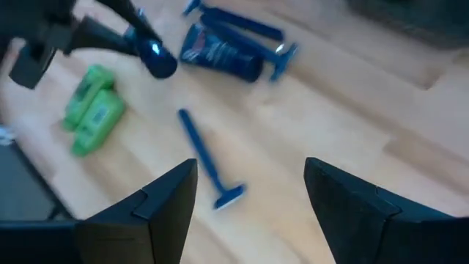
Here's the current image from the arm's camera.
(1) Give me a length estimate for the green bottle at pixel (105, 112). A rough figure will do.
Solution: It's 10 cm long.
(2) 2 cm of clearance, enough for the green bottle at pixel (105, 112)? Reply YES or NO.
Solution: NO
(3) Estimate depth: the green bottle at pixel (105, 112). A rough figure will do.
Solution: Approximately 29 cm.
